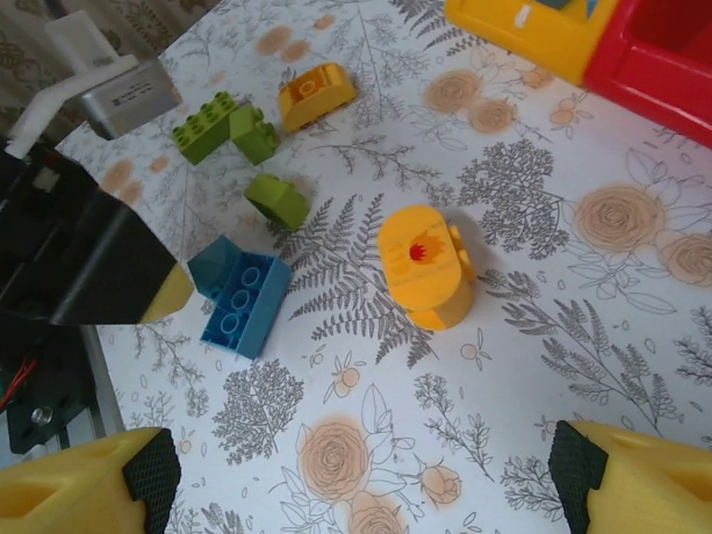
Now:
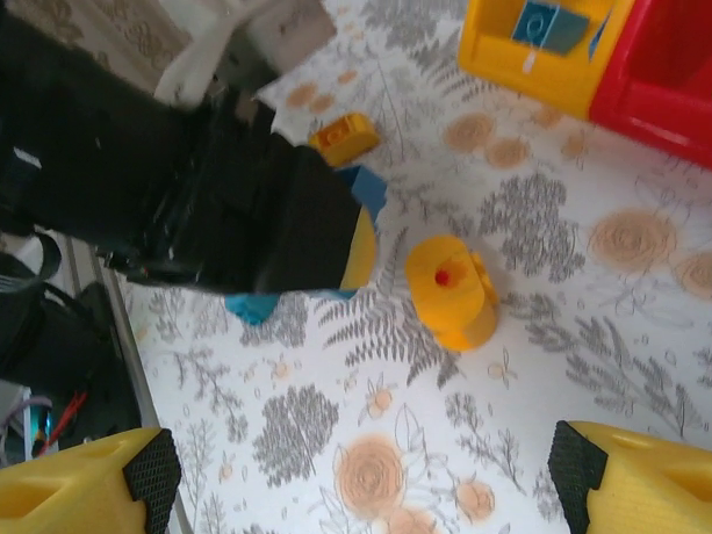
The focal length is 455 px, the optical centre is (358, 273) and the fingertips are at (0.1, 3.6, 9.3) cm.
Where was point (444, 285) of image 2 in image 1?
[418, 259]
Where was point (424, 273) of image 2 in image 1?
[398, 245]
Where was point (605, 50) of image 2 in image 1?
[606, 7]
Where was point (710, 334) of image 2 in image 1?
[692, 322]
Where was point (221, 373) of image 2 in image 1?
[180, 342]
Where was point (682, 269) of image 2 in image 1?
[668, 252]
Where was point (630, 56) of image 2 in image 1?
[633, 14]
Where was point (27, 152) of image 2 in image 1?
out of view
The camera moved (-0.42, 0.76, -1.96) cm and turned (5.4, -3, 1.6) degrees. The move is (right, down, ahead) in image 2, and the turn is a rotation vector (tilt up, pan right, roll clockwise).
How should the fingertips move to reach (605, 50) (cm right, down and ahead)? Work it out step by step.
Same point in image 1: (606, 7)
Lens distortion: small
Without the rotation = (606, 7) rotated by (-5.4, 3, -1.6) degrees = (618, 48)
Parallax in x = 618 - 605 = 13 px
Pixels from centre = 618 - 358 = 260 px
Depth = (focal length * move right - pixels from centre * move ahead) / parallax = (455 * (-0.42) - 260 * (-1.96)) / 13 = (-191.1 - (-509.6)) / 13 = 318.5 / 13 = 24.5 cm
Right of the camera ~ 13.5 cm
Down from the camera ~ -12.2 cm
Offset = (right, down, depth) - fingertips = (13.5, -12.2, 24.5) - (0.1, 3.6, 9.3) = (13.4, -15.8, 15.2) cm
Would closing now pinch that exact spot? no
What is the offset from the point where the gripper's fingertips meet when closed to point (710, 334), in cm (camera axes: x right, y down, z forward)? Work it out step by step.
Same point in image 1: (692, 322)
Lens distortion: small
Without the rotation = (692, 322) rotated by (-5.4, 3, -1.6) degrees = (737, 359)
Parallax in x = 737 - 710 = 27 px
Pixels from centre = 737 - 358 = 379 px
Depth = (focal length * move right - pixels from centre * move ahead) / parallax = (455 * (-0.42) - 379 * (-1.96)) / 27 = (-191.1 - (-742.84)) / 27 = 551.74 / 27 = 20.4 cm
Right of the camera ~ 16.0 cm
Down from the camera ~ 2.8 cm
Offset = (right, down, depth) - fingertips = (16.0, 2.8, 20.4) - (0.1, 3.6, 9.3) = (15.9, -0.8, 11.1) cm
Would closing now pinch that exact spot? no
